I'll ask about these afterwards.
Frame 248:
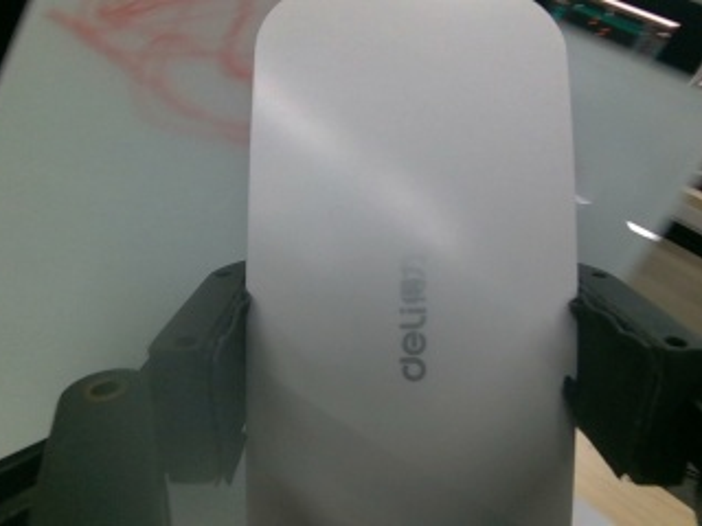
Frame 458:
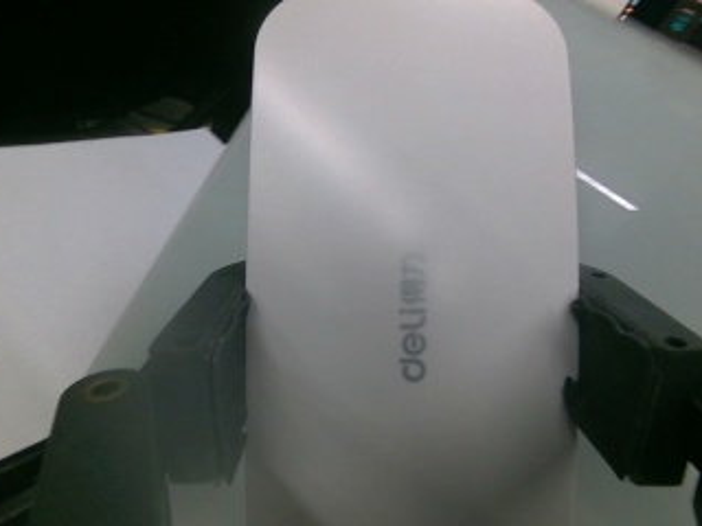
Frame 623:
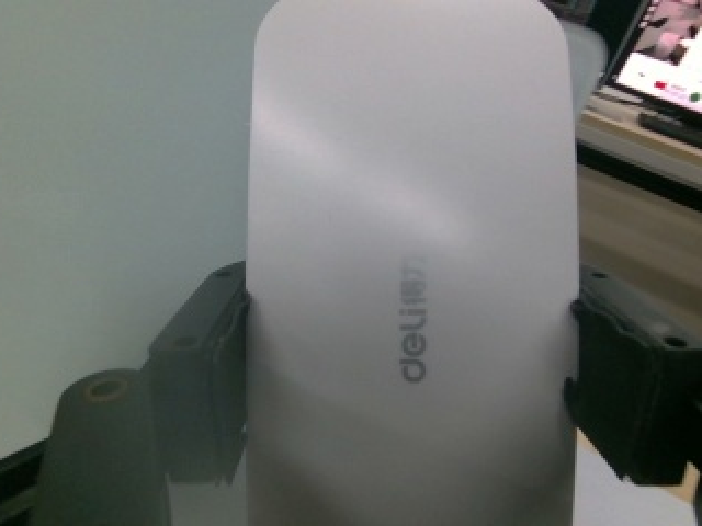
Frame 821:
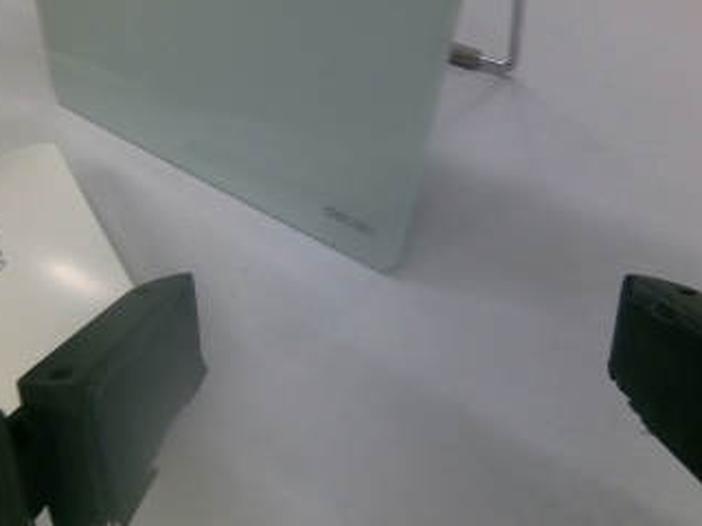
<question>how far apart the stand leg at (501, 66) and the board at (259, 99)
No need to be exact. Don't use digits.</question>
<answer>Fourteen centimetres.</answer>
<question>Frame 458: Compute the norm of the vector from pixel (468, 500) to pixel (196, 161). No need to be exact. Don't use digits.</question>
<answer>Forty-eight centimetres.</answer>
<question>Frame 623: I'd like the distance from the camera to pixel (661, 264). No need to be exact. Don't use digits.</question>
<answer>One hundred forty-five centimetres.</answer>
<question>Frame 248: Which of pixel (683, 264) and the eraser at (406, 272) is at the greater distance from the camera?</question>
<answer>Pixel (683, 264).</answer>
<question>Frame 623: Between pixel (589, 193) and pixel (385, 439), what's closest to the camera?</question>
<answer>Pixel (385, 439).</answer>
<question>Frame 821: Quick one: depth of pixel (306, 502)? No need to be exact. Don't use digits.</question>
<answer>Thirteen centimetres.</answer>
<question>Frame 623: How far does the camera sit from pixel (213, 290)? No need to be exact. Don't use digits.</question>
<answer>Nine centimetres.</answer>
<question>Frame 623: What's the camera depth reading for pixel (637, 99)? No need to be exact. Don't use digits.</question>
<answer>One hundred fifty-two centimetres.</answer>
